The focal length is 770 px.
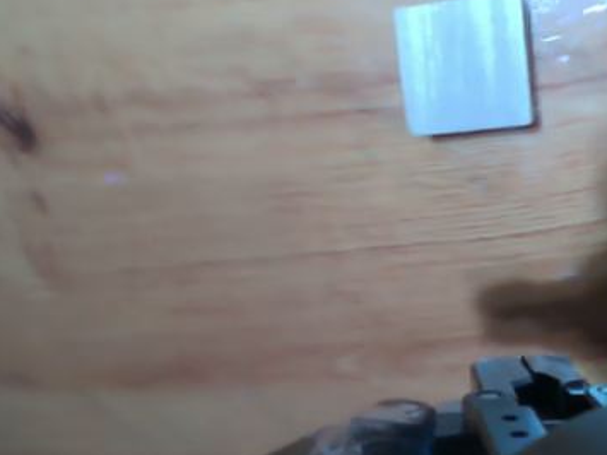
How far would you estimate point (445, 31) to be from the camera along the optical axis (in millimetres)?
345

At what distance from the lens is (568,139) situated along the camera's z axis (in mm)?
393

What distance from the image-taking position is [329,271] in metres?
0.46

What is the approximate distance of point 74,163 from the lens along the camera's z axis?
19.46 inches

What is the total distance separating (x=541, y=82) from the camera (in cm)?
39.2

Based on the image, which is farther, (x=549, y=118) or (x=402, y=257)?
(x=402, y=257)

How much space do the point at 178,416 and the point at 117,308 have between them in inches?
3.15

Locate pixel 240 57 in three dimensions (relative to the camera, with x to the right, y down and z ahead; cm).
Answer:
(-3.6, -9.6, 44.2)

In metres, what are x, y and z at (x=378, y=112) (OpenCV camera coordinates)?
(0.041, -0.064, 0.424)

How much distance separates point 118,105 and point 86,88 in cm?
2.3

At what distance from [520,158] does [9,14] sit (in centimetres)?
31.4

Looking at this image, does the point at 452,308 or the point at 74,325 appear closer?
the point at 452,308

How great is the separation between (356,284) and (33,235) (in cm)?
21.4

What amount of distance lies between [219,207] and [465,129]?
0.574 ft

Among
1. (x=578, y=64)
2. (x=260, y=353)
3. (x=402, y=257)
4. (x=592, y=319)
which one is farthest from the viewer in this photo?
(x=260, y=353)

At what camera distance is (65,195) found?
1.648 feet

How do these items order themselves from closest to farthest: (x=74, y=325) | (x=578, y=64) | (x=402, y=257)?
1. (x=578, y=64)
2. (x=402, y=257)
3. (x=74, y=325)

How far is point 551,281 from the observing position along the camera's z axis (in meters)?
0.41

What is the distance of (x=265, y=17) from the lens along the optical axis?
1.416 ft

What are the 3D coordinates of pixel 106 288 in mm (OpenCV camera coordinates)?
(-123, 38, 510)

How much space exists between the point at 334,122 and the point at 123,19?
0.14 metres

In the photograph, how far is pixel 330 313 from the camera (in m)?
0.46

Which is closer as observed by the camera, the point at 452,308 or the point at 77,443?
the point at 452,308
